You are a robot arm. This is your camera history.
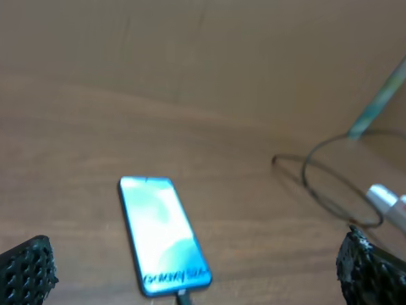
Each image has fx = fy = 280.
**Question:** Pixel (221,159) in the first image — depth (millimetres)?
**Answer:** 517 mm

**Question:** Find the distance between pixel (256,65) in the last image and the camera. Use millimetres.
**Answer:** 694 mm

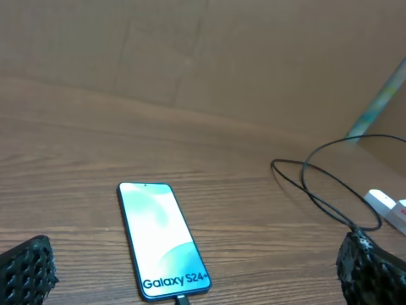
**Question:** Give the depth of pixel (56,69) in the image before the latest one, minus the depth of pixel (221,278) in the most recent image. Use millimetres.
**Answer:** 225 mm

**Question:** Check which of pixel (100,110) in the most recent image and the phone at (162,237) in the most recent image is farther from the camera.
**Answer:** Pixel (100,110) in the most recent image

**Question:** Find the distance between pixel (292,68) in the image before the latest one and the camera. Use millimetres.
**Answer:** 742 mm

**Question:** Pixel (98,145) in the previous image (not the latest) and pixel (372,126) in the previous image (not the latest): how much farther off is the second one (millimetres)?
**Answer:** 612 mm

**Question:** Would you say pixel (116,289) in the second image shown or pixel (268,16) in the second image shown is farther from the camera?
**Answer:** Pixel (268,16) in the second image shown

